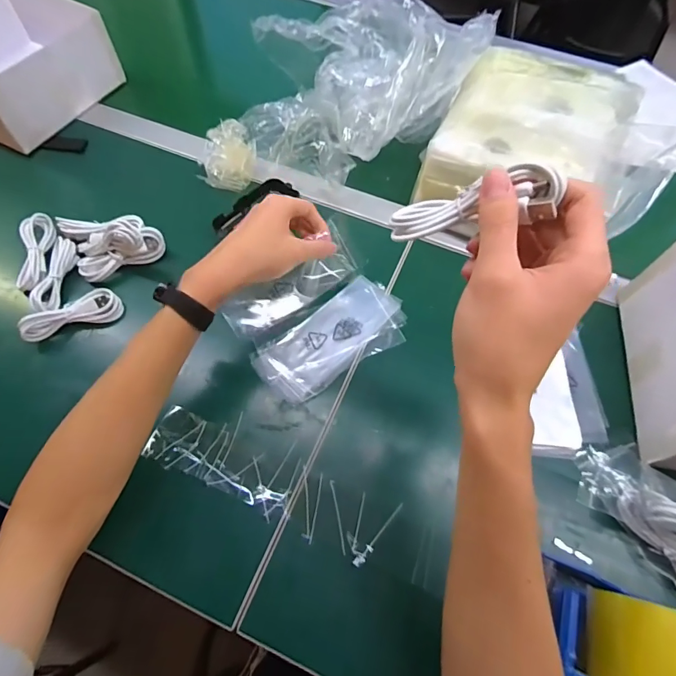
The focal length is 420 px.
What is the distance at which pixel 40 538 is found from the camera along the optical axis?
295 millimetres

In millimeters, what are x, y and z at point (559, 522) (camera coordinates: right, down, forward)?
(199, 166, 380)

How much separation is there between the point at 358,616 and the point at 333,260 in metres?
0.33

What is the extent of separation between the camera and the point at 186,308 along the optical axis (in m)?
0.35

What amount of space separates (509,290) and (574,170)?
11.32 inches

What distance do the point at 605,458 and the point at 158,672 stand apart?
5.086ft

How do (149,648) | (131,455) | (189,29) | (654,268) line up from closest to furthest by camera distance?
(131,455) → (654,268) → (149,648) → (189,29)

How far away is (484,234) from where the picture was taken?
22.3cm

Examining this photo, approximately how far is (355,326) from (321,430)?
0.12m

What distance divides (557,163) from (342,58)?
0.28 metres

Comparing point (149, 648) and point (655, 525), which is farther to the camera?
point (149, 648)

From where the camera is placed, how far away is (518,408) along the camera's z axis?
22.4cm

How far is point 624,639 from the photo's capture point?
0.957 feet

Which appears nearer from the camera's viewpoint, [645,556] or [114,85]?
[645,556]

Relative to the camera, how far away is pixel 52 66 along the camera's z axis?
549 millimetres

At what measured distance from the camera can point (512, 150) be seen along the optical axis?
44.2 cm

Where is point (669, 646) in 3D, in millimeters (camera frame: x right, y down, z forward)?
(216, 201, 275)

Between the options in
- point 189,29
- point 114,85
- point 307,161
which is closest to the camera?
point 307,161

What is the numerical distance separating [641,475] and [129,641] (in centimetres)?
153.2

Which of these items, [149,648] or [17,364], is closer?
[17,364]

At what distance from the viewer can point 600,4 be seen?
1.18m

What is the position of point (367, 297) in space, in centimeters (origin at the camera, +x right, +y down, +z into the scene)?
(3.3, -4.7, 48.4)

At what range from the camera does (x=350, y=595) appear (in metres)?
0.35
